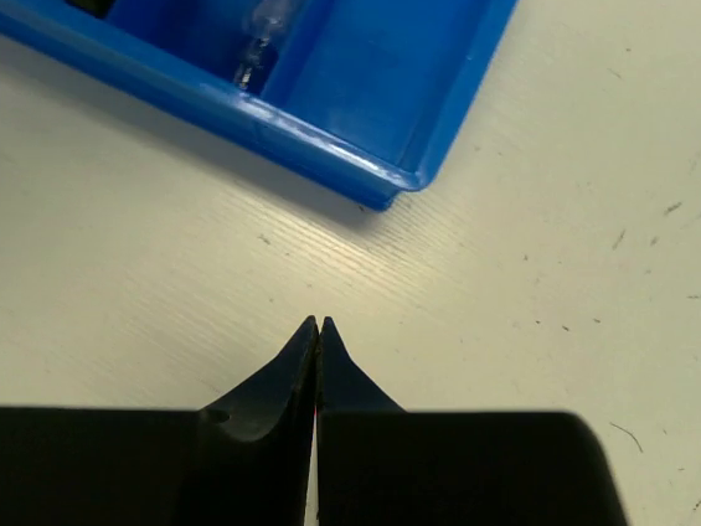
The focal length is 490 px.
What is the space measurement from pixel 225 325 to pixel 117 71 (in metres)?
0.155

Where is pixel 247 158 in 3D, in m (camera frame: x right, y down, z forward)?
(-0.063, -0.064, 0.296)

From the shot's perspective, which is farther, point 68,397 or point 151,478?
point 68,397

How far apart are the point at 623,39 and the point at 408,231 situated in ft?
0.643

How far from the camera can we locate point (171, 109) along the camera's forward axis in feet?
0.938

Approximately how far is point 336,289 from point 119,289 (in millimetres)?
129

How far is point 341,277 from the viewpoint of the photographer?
0.975ft

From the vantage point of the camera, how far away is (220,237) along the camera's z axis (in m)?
0.291

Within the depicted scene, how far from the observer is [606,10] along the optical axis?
32.7 centimetres

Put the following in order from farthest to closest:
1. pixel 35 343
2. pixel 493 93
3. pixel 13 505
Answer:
pixel 493 93, pixel 35 343, pixel 13 505

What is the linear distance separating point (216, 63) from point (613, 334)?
301mm

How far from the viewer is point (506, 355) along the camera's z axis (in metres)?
0.305

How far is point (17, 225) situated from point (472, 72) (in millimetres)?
265

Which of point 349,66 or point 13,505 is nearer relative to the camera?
point 13,505

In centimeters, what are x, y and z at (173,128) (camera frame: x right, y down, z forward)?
(-10.7, -8.1, 29.2)

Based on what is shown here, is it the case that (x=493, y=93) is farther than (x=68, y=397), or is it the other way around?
(x=493, y=93)

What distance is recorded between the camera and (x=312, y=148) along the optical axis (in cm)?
21.9

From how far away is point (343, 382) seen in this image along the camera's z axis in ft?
0.307

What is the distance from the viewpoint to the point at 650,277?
0.319 meters

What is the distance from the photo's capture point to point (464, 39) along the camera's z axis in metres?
0.279

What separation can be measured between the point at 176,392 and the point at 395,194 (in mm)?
171

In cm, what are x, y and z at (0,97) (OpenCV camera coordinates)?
(-20.7, -9.8, 28.2)

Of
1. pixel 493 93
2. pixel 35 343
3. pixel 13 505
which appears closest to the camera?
pixel 13 505
